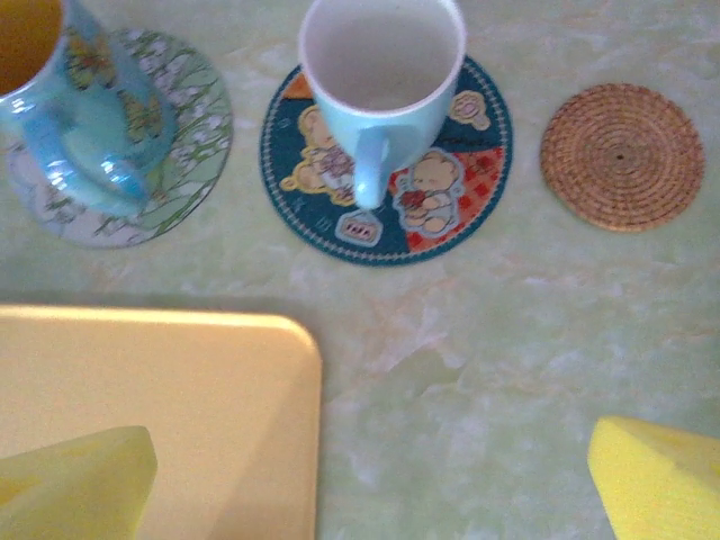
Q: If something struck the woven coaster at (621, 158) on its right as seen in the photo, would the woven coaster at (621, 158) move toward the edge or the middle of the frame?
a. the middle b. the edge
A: a
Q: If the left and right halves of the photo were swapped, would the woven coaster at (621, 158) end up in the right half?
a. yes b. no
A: b
